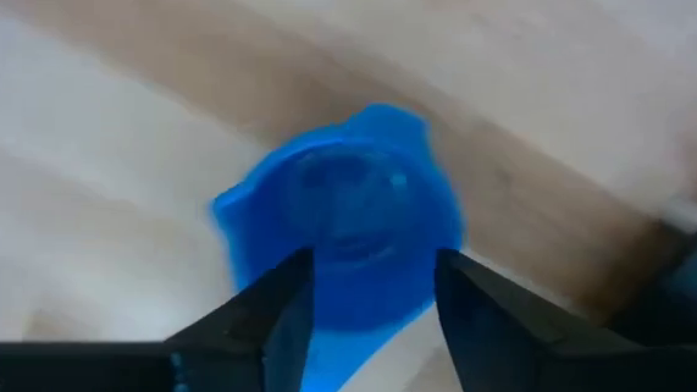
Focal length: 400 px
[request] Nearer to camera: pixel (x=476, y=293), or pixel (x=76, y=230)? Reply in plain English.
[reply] Pixel (x=476, y=293) is nearer.
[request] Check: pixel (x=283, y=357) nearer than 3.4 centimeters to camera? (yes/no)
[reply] no
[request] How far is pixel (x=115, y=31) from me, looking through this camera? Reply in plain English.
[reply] About 11.6 centimeters.
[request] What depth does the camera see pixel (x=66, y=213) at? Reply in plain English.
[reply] It's roughly 13.5 centimeters from the lens.
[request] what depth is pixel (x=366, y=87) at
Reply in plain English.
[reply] About 12.8 centimeters from the camera.
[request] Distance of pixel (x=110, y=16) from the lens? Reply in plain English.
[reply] Around 11.5 centimeters.
